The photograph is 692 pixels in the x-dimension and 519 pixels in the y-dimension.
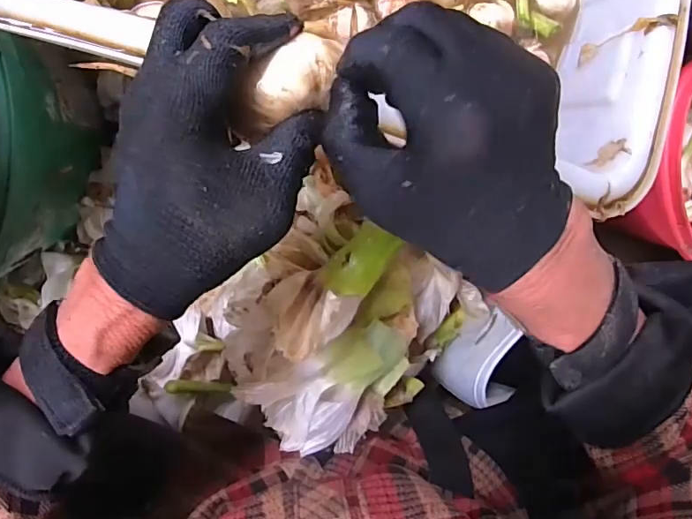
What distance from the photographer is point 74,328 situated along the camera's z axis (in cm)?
20.0

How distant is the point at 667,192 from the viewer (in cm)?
49.9

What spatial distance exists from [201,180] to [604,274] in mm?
181

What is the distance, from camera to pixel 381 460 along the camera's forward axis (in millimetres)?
388

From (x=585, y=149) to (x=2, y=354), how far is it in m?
0.411

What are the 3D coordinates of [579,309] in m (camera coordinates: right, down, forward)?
(0.104, 0.024, 0.224)

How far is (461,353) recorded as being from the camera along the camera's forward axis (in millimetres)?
492

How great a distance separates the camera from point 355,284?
14.54 inches

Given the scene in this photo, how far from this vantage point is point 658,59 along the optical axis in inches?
12.72

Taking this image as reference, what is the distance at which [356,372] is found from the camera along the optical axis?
0.371 metres

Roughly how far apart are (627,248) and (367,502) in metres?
0.511

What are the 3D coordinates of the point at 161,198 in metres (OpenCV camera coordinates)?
(-0.067, -0.022, 0.188)

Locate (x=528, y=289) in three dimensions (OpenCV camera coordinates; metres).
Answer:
(0.077, 0.013, 0.218)

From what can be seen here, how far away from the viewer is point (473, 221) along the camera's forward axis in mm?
191

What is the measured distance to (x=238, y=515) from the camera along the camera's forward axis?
0.851 ft
